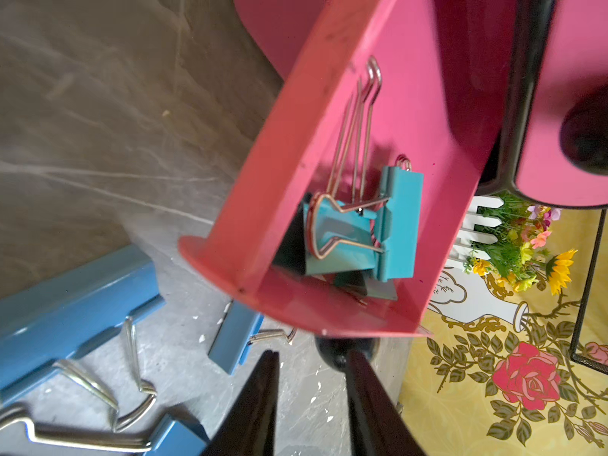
Pick the farther one: pixel (277, 115) or pixel (63, 167).

pixel (63, 167)

In terms of distance to the camera, which is greater: pixel (167, 394) or pixel (514, 395)?

pixel (514, 395)

Roughly how far is pixel (490, 160) from pixel (167, 394) in the actual scene in metres? Just the number.

0.252

From this vantage point, how far off is pixel (130, 126) in metres? Just the number.

0.104

